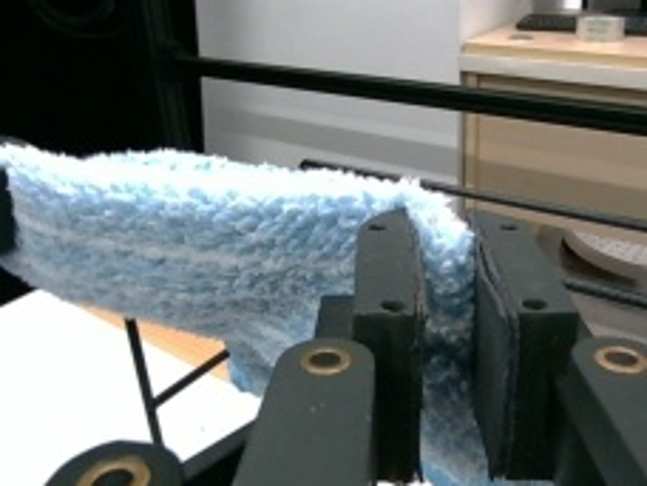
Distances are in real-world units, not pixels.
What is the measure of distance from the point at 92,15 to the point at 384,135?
2.556ft

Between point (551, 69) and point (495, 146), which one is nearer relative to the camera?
point (551, 69)

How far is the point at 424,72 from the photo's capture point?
4.721ft

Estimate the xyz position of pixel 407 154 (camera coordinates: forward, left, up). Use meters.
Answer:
(1.596, -0.222, 0.230)

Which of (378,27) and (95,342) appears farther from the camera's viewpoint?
(378,27)

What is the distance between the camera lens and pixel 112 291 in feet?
0.498

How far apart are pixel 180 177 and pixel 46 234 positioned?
0.044m

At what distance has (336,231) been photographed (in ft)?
0.365

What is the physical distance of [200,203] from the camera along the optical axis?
0.128 meters

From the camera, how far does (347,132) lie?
5.542 ft

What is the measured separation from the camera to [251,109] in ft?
6.174

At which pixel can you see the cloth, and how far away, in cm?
(211, 234), 12.5 cm

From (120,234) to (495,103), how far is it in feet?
3.260

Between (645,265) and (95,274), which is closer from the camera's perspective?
(95,274)

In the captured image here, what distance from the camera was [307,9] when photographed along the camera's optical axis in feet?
5.162

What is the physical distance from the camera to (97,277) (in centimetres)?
15.7

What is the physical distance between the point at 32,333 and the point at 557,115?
810mm

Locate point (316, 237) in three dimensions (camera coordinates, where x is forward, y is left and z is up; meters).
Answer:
(0.113, 0.001, 0.001)
